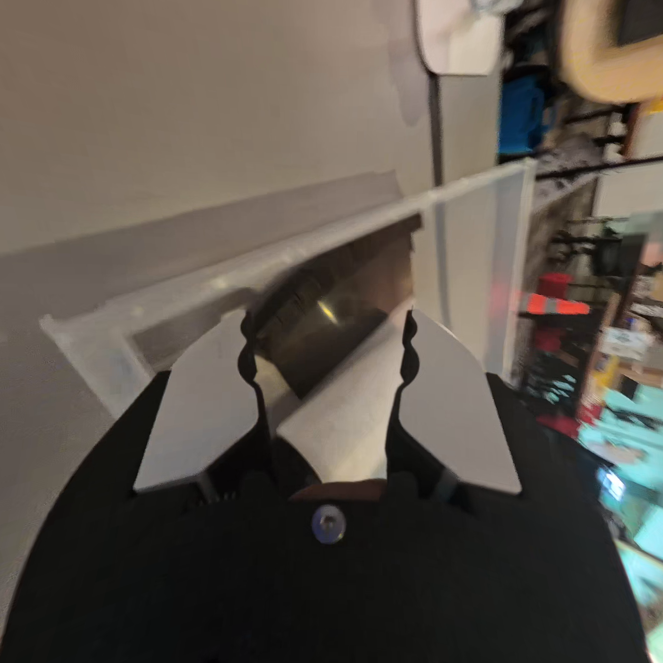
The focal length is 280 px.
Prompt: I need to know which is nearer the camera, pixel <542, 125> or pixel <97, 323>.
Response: pixel <97, 323>

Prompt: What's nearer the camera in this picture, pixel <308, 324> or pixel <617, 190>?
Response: pixel <308, 324>

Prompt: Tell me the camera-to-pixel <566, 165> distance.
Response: 1.64 m

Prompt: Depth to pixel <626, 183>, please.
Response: 4.46 m

